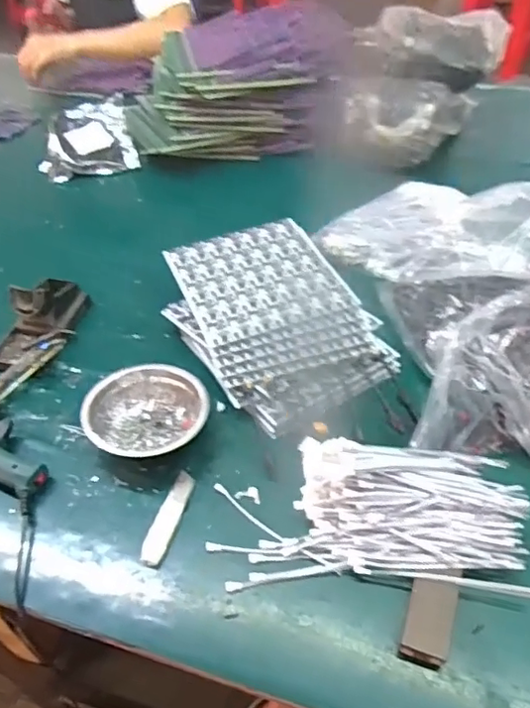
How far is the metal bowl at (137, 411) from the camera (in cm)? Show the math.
Endpoints: (80, 410), (210, 410)
Real size ~ 14.0 cm
Size in the image = 210 - 80 = 130 px
Focal length ~ 580 px
Distance = focal length * real size / size in the image = 580 * 14.0 / 130 = 62.5 cm
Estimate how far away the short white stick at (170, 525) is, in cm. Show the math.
Endpoints: (187, 472), (146, 566)
Real size ~ 9.9 cm
Size in the image = sqrt((187 - 146)**2 + (566 - 472)**2) = 103 px
Distance = focal length * real size / size in the image = 580 * 9.9 / 103 = 55.7 cm
